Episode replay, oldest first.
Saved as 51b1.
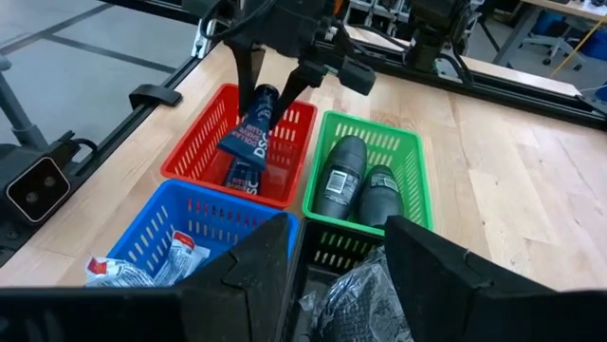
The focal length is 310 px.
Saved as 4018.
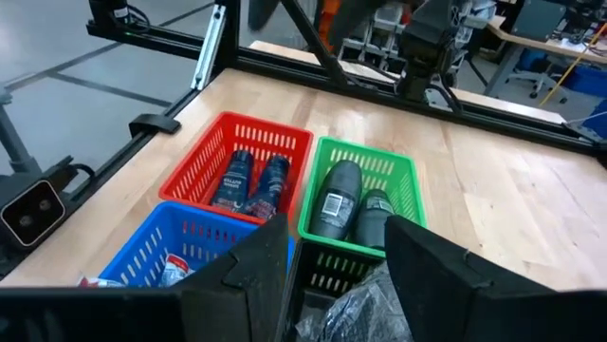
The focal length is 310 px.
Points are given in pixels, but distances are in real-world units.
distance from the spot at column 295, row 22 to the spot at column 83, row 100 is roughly 71.8 in
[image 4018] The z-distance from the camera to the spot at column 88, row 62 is 84.5 in.
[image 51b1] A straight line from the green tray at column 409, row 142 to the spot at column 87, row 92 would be 71.1 in long.
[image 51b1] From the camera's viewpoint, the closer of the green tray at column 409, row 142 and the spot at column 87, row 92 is the green tray at column 409, row 142.
